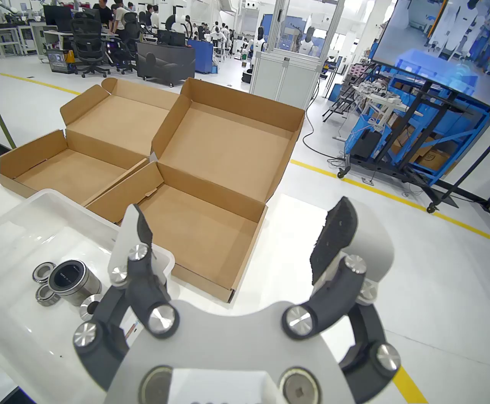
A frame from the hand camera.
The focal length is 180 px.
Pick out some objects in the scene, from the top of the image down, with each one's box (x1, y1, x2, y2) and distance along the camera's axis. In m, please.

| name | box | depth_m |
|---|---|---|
| black computer monitor | [83, 8, 101, 22] | 2.522 |
| black office chair | [114, 12, 140, 75] | 3.048 |
| black office chair | [70, 18, 110, 78] | 2.652 |
| blue cabinet | [188, 39, 213, 73] | 3.604 |
| open brown cardboard box | [87, 78, 304, 301] | 0.463 |
| open brown cardboard box | [60, 78, 178, 161] | 0.567 |
| open brown cardboard box | [0, 130, 148, 206] | 0.498 |

